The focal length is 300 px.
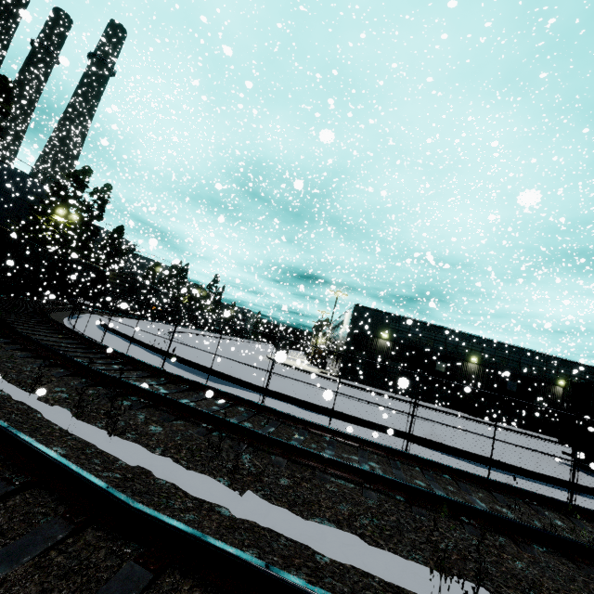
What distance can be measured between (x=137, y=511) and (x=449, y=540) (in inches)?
146

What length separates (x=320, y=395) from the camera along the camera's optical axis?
43.8 feet

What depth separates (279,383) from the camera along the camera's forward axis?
44.7ft

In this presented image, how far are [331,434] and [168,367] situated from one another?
726 cm

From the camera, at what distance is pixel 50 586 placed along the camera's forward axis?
71.3 inches

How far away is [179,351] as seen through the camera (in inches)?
620

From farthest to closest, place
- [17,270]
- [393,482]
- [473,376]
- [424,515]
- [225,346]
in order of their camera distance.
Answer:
1. [225,346]
2. [473,376]
3. [17,270]
4. [393,482]
5. [424,515]

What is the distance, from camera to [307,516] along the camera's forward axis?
355cm

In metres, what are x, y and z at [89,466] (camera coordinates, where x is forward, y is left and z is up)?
(3.22, 2.25, -1.84)

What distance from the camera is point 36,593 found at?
1.75 metres

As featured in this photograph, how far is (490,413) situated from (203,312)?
5358cm

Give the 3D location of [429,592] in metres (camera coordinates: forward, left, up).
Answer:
(2.84, -1.26, -2.82)

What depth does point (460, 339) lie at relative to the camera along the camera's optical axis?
31234 millimetres

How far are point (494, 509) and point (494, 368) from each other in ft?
101

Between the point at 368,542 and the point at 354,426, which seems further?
the point at 354,426

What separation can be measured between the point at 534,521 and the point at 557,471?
782 cm

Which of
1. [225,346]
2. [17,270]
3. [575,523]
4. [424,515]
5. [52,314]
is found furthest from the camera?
[225,346]

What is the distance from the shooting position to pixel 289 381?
15.4 m

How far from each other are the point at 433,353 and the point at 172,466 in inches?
1245

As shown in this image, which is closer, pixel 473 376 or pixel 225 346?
pixel 473 376

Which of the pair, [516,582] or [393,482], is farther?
[393,482]

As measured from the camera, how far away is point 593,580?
3631 millimetres

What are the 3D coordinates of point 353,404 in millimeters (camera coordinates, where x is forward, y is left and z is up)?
(13562, -2564, -4895)
